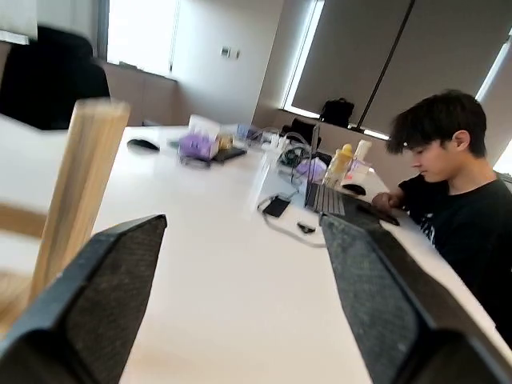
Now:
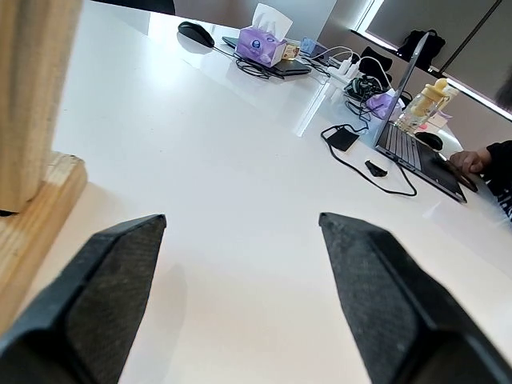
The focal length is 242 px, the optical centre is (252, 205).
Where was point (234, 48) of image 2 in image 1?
[177, 148]
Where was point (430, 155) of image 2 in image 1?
[354, 203]
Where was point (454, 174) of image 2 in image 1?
[375, 214]
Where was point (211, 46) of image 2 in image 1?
[157, 150]
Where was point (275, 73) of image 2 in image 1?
[215, 160]
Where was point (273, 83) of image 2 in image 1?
[214, 171]
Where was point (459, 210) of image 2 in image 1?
hidden
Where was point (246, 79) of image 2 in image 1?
[190, 173]
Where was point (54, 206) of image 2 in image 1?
hidden
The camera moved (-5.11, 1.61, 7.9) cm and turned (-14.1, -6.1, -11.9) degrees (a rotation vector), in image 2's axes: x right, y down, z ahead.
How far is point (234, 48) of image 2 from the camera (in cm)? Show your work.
In image 1: (177, 148)
Lens distortion: small
Corrected for the turn = (177, 148) rotated by (14.1, 6.1, 11.9) degrees = (219, 69)
Disparity in y = 69 - 48 = 21 px
Pixels from centre = 69 - 205 = -136 px
Depth = (focal length × move down - pixels from centre × move ahead) / disparity = (242 × 1.61 - (-136) × 7.9) / 21 = (389.62 - (-1074.4)) / 21 = 1464.02 / 21 = 69.7 cm
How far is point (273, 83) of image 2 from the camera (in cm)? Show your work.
In image 1: (214, 171)
Lens distortion: small
Corrected for the turn = (214, 171) rotated by (14.1, 6.1, 11.9) degrees = (253, 103)
Disparity in x = 253 - 273 = -20 px
Pixels from centre = 253 - 252 = 1 px
Depth = (focal length × move right - pixels from centre × move ahead) / disparity = (242 × (-5.11) - 1 × 7.9) / (-20) = (-1236.62 - 7.9) / (-20) = -1244.52 / (-20) = 62.2 cm
